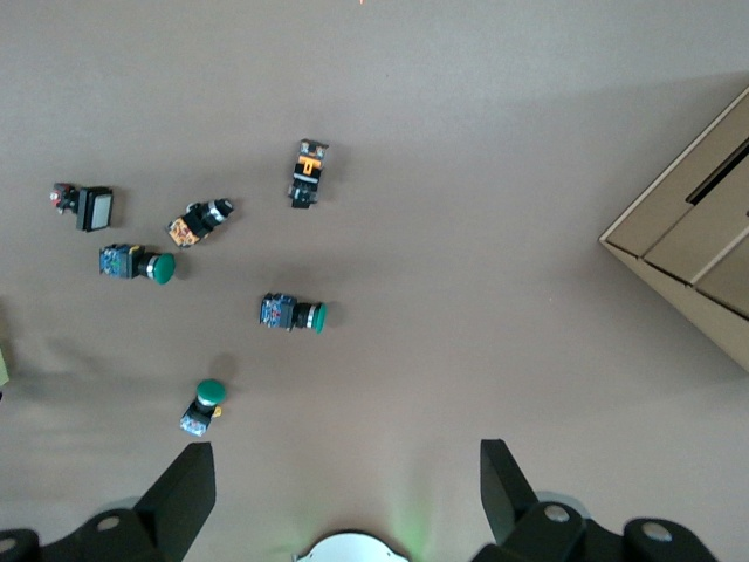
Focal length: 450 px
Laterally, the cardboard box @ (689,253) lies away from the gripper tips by 0.30 m to the right.
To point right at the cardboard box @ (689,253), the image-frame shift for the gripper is up.
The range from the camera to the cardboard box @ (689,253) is 0.41 m.
